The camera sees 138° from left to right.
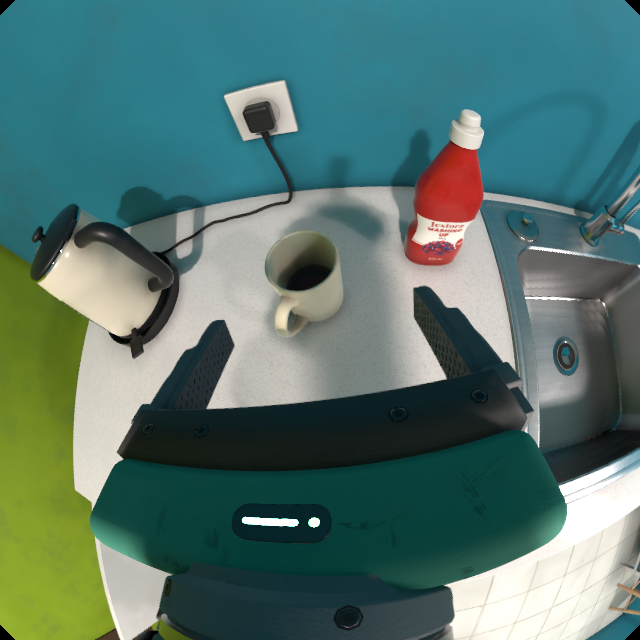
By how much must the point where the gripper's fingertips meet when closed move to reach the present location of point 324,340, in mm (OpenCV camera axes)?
(7, 27, 187)

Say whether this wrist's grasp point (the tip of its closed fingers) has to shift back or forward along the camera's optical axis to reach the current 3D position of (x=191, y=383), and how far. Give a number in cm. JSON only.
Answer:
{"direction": "back", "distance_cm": 4.6}

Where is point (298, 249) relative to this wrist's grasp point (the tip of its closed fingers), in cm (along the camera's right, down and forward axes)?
(-2.5, -8.4, 16.0)

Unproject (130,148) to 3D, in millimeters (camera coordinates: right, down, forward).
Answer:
(-319, -288, 301)

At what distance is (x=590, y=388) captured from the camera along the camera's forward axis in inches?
14.75

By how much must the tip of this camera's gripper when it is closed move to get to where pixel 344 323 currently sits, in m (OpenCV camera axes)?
(0.033, 0.006, 0.190)

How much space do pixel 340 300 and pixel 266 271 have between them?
10.6cm

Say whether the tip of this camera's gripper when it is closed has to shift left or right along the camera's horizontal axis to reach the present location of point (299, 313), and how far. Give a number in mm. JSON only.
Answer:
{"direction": "left", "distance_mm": 24}

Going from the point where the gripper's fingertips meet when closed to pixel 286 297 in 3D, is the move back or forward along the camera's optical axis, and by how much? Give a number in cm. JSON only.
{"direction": "forward", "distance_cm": 12.0}

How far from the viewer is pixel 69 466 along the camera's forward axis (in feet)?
2.26

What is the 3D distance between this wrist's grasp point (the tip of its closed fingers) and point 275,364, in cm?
20.3

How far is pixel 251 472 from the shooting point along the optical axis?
0.166 feet

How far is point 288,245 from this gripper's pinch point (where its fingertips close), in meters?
0.17

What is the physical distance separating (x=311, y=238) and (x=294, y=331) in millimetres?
108

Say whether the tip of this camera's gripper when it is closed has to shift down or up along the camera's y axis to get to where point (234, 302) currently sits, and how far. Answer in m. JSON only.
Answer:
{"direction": "up", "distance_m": 0.025}

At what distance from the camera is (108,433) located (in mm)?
340

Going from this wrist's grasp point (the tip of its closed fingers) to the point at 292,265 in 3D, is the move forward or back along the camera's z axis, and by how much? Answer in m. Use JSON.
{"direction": "forward", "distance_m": 0.181}

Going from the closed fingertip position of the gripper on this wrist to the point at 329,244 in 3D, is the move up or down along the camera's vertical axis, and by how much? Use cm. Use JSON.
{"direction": "up", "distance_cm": 8.1}

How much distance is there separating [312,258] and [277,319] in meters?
0.11

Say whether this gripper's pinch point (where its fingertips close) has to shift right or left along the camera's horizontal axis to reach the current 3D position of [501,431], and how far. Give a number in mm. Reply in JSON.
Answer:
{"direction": "right", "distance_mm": 41}
